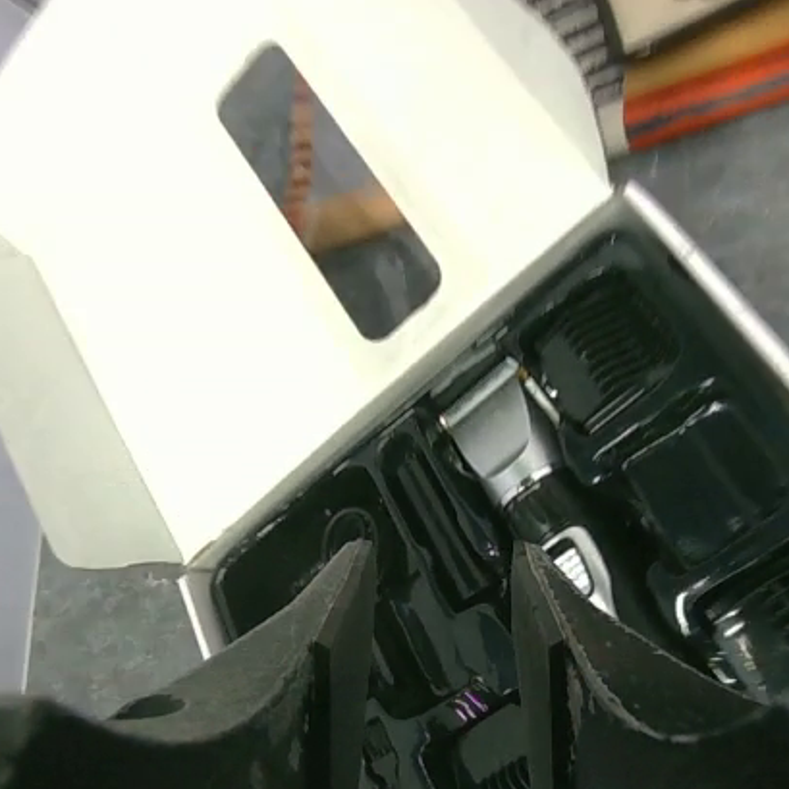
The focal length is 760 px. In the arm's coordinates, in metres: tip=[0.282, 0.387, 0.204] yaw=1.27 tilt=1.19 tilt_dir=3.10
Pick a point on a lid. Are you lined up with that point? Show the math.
Lid: pixel (176, 367)
Where the gripper would land if it went straight down: (651, 597)
Gap right in the picture ~ -0.218 m
Gap up in the picture ~ 0.118 m
Picture right, in the arm's axes = (cos(yaw), sin(yaw)) = (cos(1.27), sin(1.27)) = (0.296, 0.955)
Picture up, in the arm's axes = (-sin(yaw), cos(yaw)) = (-0.955, 0.296)
Move = gap right * picture right + gap up * picture up = -0.218 * (0.296, 0.955) + 0.118 * (-0.955, 0.296) = (-0.177, -0.173) m
Target = tip + move = (0.282, 0.387) + (-0.177, -0.173) = (0.105, 0.214) m
Length of the move = sqrt((-0.177)**2 + (-0.173)**2) = 0.248 m
Lined up (within 0.02 m)? 0.248 >= 0.02, so no
